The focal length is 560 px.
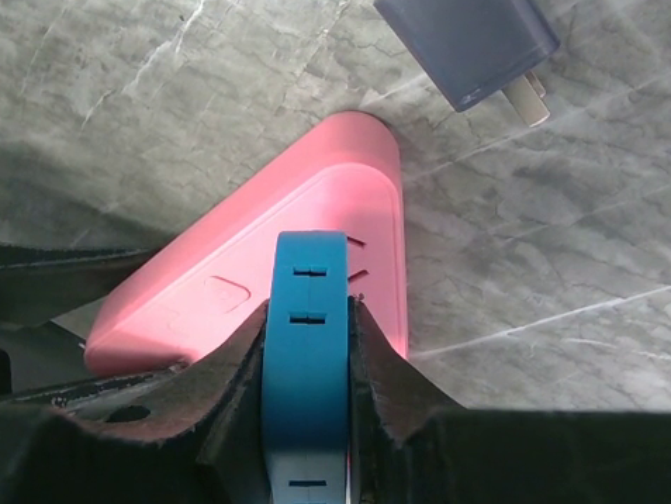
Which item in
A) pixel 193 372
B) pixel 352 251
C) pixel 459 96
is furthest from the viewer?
pixel 352 251

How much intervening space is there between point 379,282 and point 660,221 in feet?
0.294

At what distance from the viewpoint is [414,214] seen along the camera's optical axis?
7.44 inches

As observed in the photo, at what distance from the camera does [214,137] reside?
0.186 metres

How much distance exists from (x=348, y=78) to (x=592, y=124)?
0.071 meters

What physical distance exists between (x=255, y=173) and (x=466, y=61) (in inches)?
3.56

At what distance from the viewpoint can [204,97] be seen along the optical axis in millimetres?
176

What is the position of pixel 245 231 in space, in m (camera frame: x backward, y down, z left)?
(-0.160, -0.006, 0.026)

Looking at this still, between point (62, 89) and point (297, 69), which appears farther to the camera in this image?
point (62, 89)

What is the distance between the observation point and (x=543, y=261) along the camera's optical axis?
0.190m

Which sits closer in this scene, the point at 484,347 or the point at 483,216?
the point at 483,216

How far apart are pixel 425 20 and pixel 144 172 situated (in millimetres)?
124

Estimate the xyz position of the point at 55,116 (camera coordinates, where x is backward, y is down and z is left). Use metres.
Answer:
(-0.194, -0.048, 0.099)

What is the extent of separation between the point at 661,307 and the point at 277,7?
0.162 meters

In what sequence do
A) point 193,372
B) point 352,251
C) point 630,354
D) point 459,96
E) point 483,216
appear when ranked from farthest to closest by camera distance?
point 630,354, point 483,216, point 352,251, point 459,96, point 193,372

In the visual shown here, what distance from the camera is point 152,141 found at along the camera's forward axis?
192mm

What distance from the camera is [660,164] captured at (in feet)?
0.522

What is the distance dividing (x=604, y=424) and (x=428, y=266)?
6.66 inches

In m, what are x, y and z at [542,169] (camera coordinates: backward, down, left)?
(-0.168, -0.025, -0.063)

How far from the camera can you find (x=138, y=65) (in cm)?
17.4

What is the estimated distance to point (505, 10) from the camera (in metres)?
0.116

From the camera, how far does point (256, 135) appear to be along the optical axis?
0.596 feet

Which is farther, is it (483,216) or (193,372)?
(483,216)
